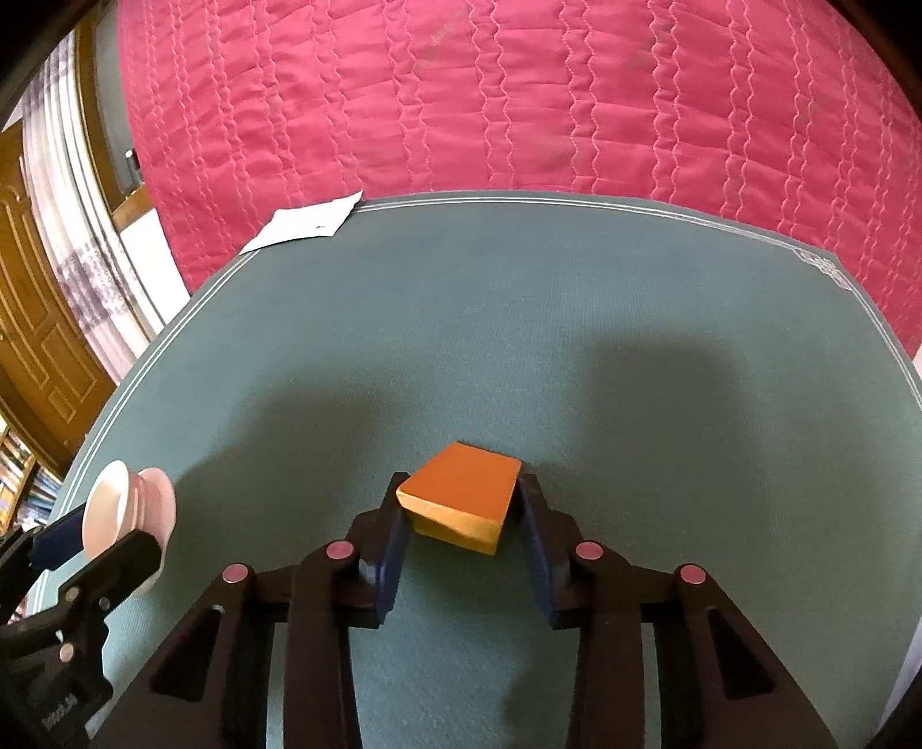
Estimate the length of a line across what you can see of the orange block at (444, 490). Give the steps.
Actual size ≈ 3.2 cm
Edges: (407, 479), (508, 509)
Size in the image = √((508 − 407)² + (509 − 479)²) = 105 px
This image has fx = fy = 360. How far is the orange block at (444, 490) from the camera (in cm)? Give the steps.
Distance from the camera = focal length × actual size / size in the image = 360 × 3.2 / 105 = 11.0 cm
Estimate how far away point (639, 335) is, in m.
0.179
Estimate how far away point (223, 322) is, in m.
0.252
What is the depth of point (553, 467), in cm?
13.7
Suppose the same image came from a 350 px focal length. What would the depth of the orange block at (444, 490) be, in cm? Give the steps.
Distance from the camera = focal length × actual size / size in the image = 350 × 3.2 / 105 = 10.7 cm
